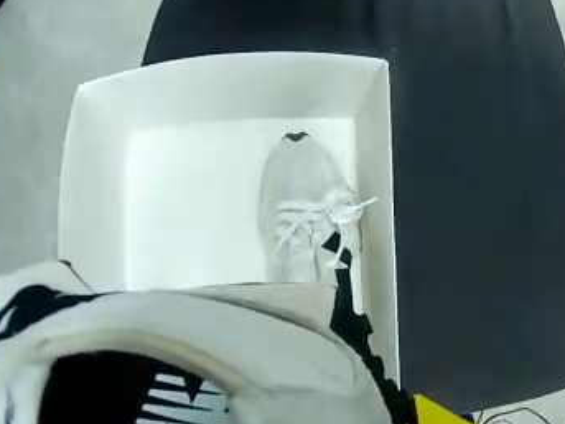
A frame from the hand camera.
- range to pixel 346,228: 36.4 centimetres
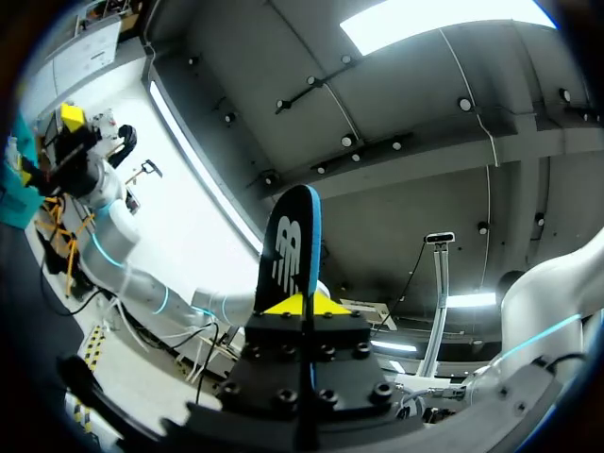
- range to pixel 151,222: 220.3 centimetres
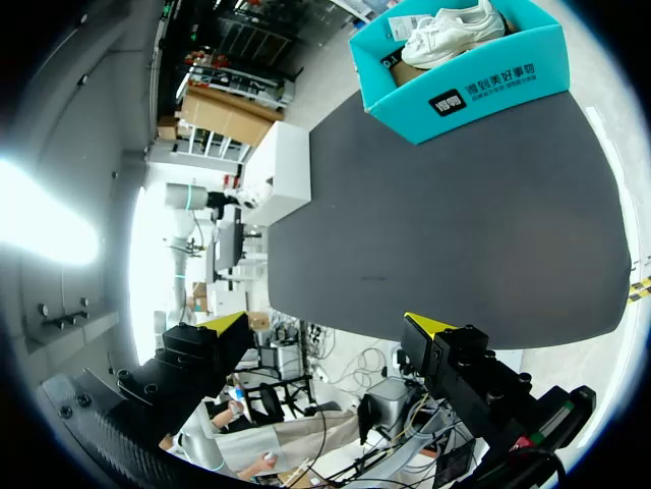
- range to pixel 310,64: 257.8 centimetres
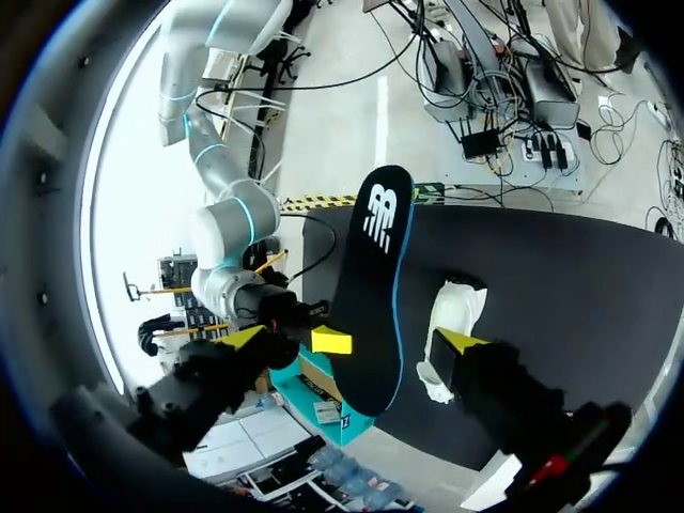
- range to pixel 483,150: 85.9 centimetres
